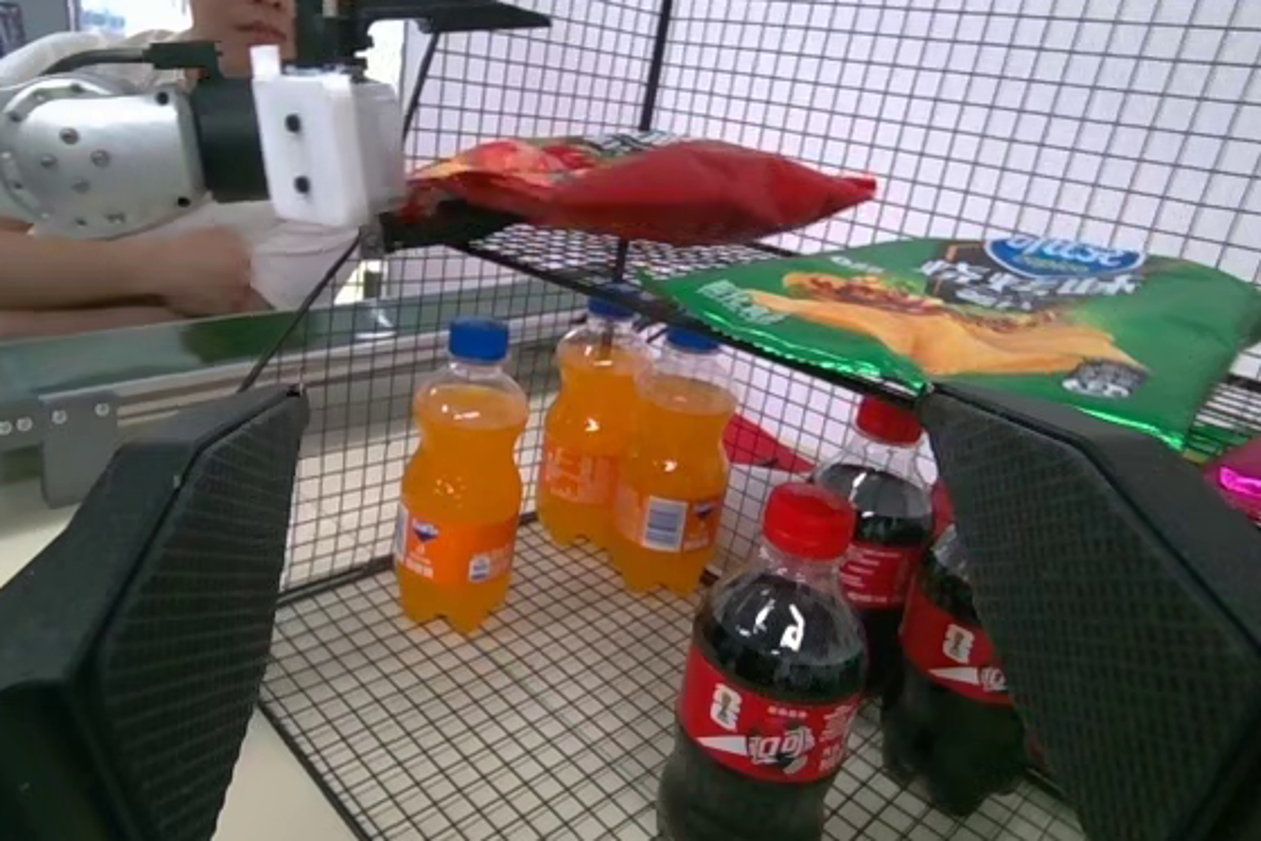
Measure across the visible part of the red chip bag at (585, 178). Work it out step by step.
Real size ≈ 18.2 cm
Edge pixels: (443, 161), (837, 209)
Size in pixels = √((837 - 443)² + (209 - 161)²) = 397 px
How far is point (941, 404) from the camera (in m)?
0.097
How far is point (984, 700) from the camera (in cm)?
34.4
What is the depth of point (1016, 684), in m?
0.083
